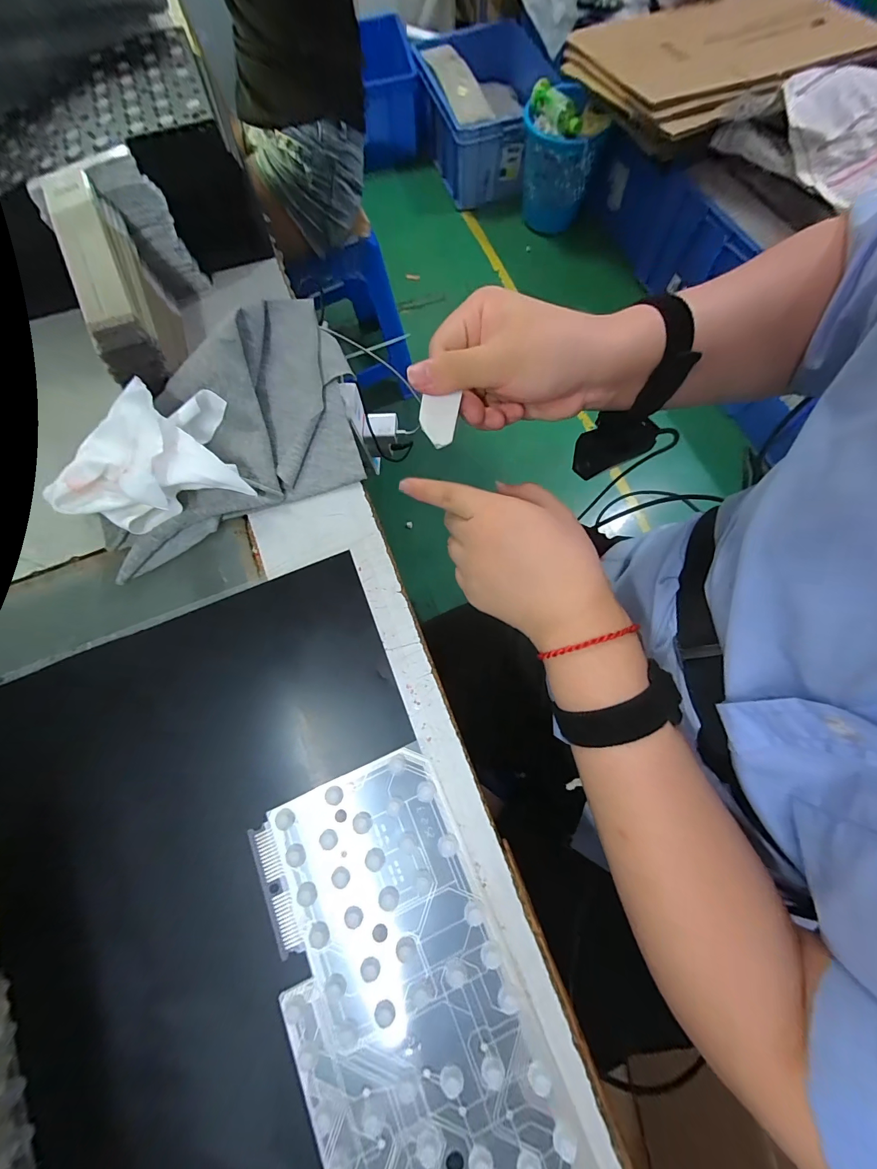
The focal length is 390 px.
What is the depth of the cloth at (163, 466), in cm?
25.1
